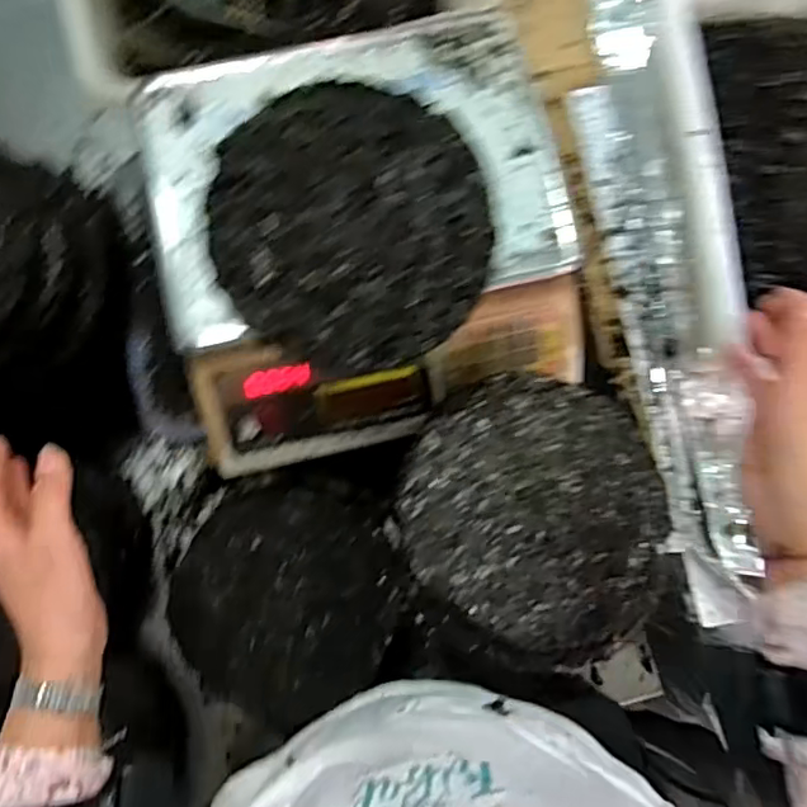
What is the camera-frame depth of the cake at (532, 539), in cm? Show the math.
Edge pixels: (527, 372), (529, 668)
Actual size parallel to the image plane ≈ 23.0 cm
Apparent size = √((529 − 527)² + (668 − 372)²) = 296 px
Focal length ≈ 710 px
Distance from the camera = focal length × actual size / apparent size = 710 × 23.0 / 296 = 55.2 cm
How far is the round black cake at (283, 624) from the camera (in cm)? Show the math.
Edge pixels: (283, 481), (283, 736)
Actual size parallel to the image plane ≈ 24.1 cm
Apparent size = 736 − 481 = 255 px
Distance from the camera = focal length × actual size / apparent size = 710 × 24.1 / 255 = 67.1 cm
